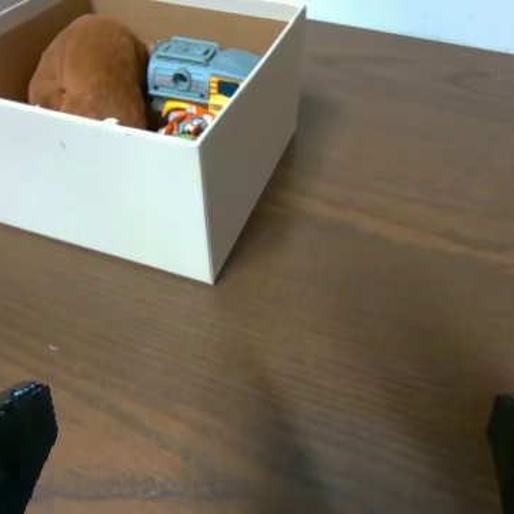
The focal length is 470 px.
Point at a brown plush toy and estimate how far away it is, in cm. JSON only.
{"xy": [92, 70], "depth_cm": 31.1}
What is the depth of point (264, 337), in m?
0.26
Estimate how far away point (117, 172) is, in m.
0.23
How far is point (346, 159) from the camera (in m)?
0.38
